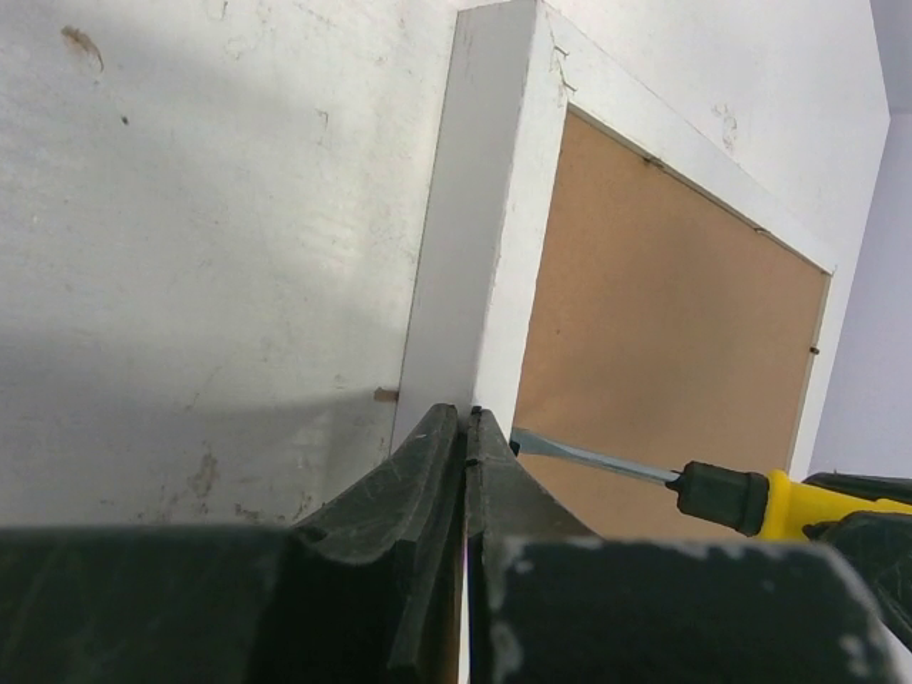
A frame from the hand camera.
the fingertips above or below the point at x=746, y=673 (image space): above
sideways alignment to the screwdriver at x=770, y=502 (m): 0.077 to the right
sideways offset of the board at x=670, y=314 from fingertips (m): 0.078 to the right
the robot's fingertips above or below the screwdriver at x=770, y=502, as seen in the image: above
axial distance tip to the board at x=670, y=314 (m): 0.087
